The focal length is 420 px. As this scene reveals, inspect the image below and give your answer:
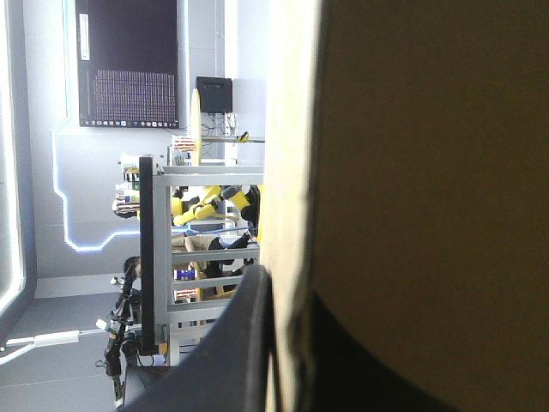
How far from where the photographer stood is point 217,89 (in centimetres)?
498.9

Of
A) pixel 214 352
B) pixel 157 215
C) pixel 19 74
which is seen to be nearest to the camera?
pixel 214 352

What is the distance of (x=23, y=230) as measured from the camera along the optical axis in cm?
487.1

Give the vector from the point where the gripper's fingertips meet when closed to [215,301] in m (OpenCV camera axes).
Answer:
(-0.247, 0.485, 1.757)

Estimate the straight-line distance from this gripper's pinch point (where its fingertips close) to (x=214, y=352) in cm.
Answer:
4.6

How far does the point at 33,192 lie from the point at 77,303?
4.573 ft

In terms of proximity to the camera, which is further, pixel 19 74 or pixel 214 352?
pixel 19 74

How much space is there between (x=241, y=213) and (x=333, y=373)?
343.2 cm

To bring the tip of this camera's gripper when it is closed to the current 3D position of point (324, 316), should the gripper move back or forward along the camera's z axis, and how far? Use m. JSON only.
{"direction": "back", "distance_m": 0.032}

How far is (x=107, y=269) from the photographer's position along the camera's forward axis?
5.43 metres

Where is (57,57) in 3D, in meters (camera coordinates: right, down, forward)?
(-2.328, -1.386, 4.678)

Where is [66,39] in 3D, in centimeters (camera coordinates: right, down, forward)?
(-221.9, -158.1, 464.5)

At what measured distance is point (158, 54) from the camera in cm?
489.1

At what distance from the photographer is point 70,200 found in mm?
5096

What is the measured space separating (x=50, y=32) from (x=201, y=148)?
107.28 inches

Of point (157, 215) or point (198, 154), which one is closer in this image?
point (157, 215)

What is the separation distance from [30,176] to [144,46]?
197.6cm

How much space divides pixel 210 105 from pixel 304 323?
5.09 meters

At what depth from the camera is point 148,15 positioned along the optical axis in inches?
187.50

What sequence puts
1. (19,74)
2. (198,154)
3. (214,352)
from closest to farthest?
1. (214,352)
2. (198,154)
3. (19,74)

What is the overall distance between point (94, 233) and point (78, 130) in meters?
1.26

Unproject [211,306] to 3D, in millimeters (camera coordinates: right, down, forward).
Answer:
(-256, 523, 1818)

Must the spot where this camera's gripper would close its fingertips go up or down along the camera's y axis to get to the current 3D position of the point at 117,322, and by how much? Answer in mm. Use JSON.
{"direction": "down", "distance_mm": 551}

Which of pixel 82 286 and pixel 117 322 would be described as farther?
pixel 82 286

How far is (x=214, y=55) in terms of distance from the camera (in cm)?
503.2

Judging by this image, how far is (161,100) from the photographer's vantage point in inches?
198.01

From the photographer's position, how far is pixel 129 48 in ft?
15.77
